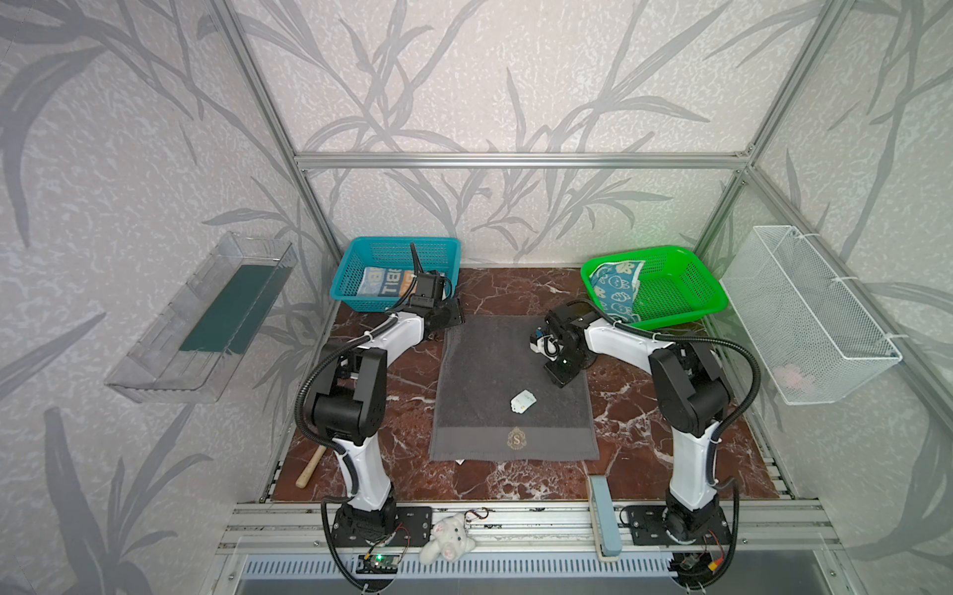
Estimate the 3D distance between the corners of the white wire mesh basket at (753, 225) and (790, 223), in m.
0.091
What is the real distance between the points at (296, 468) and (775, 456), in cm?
114.0
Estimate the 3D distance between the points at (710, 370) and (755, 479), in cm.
47.7
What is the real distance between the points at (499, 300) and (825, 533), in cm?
92.0
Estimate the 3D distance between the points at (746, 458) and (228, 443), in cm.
114.5
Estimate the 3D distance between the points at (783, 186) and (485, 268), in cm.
83.6
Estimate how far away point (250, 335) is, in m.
0.665
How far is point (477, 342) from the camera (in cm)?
103.1
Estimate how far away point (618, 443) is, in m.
0.866
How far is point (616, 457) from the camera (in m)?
0.845
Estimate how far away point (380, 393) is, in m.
0.532
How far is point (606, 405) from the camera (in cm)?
93.0
